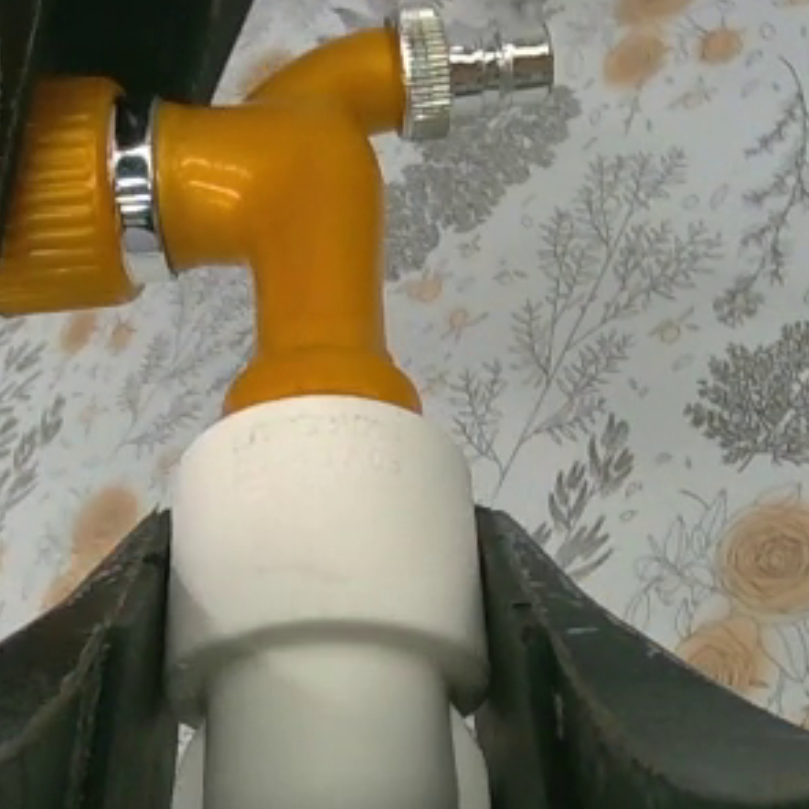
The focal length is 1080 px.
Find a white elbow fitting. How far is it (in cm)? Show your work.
Location: (324, 675)
Edge pixels: (180, 714), (473, 708)
Size in the image = sqrt((473 - 180)**2 + (714 - 708)**2) = 293 px
Real size ~ 3.4 cm
Depth = focal length * real size / size in the image = 1080 * 3.4 / 293 = 12.5 cm
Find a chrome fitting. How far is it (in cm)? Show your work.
Location: (464, 72)
Edge pixels: (404, 74), (552, 74)
Size in the image = 552 - 404 = 148 px
Real size ~ 2.6 cm
Depth = focal length * real size / size in the image = 1080 * 2.6 / 148 = 19.0 cm
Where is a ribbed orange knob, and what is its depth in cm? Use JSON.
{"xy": [56, 264], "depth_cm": 16.6}
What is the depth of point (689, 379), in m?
0.398
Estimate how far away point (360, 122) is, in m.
0.179
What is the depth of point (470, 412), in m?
0.444
